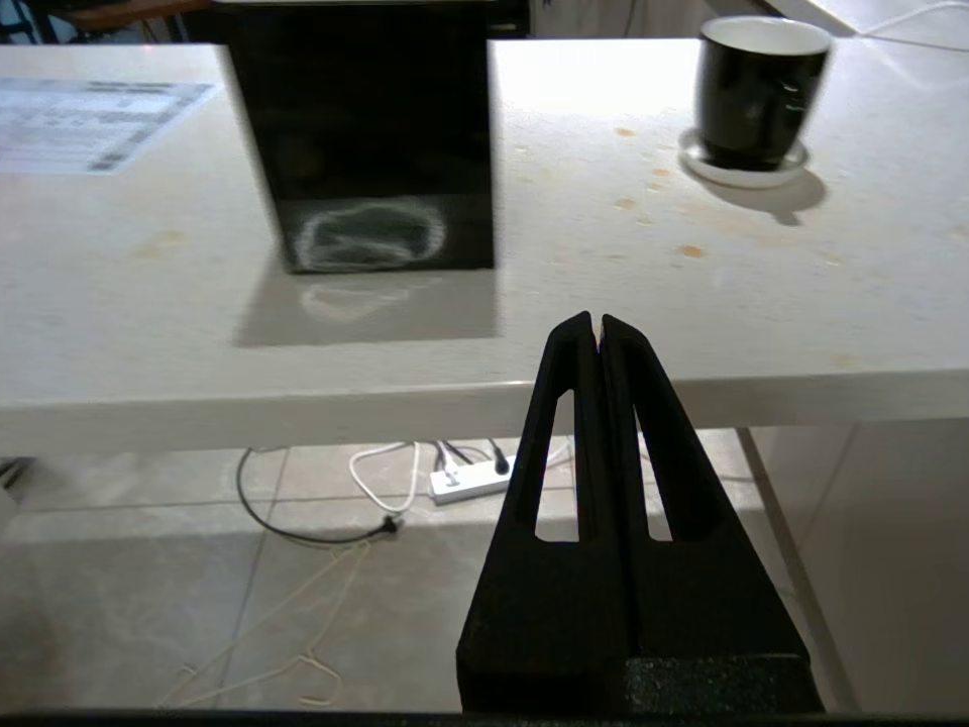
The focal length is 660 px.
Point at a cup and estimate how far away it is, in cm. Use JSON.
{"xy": [765, 54], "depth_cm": 44.8}
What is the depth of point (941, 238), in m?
0.459
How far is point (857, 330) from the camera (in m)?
0.380
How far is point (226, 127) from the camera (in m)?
0.608
